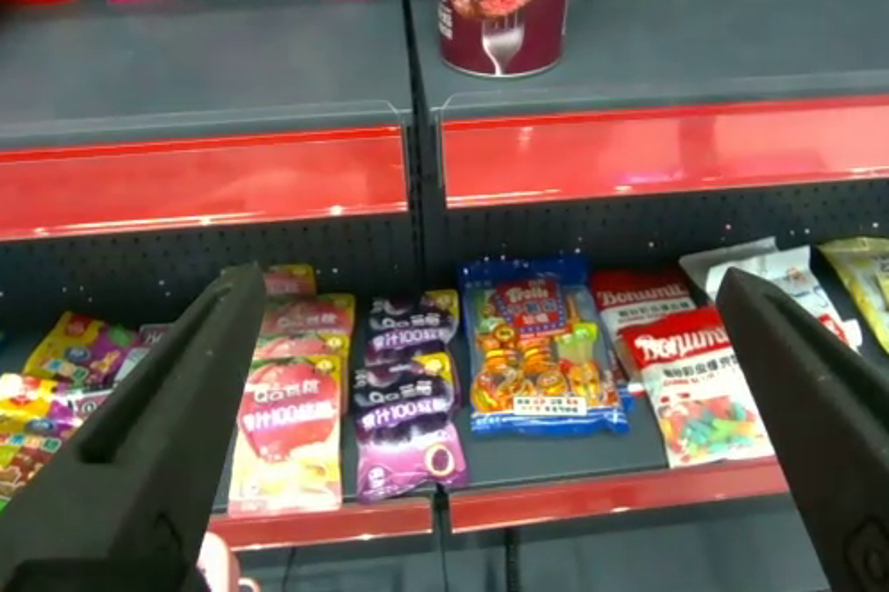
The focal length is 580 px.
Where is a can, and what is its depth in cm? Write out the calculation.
Location: (498, 15)
Endpoints: (439, 28), (564, 28)
Size in the image = 564 - 439 = 125 px
Real size ≈ 6.1 cm
Distance from the camera = focal length * real size / size in the image = 580 * 6.1 / 125 = 28.3 cm
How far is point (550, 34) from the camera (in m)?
0.271
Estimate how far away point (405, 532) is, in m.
0.573
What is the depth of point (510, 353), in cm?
63.2
